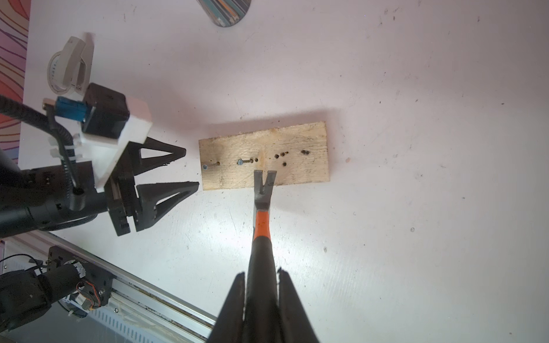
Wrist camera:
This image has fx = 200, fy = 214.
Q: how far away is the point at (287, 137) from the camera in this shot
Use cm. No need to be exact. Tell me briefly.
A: Its depth is about 29 centimetres.
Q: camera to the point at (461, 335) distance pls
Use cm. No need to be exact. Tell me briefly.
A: The depth is 29 centimetres.
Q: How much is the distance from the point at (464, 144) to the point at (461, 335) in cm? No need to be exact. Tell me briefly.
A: 24 centimetres
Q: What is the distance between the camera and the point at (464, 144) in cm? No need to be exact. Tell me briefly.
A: It's 28 centimetres away.
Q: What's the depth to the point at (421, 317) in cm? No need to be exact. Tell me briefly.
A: The point at (421, 317) sits about 29 centimetres away.
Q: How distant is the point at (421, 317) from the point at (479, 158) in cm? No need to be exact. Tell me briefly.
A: Roughly 22 centimetres.
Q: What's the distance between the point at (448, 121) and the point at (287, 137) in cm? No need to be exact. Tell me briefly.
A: That's roughly 22 centimetres.
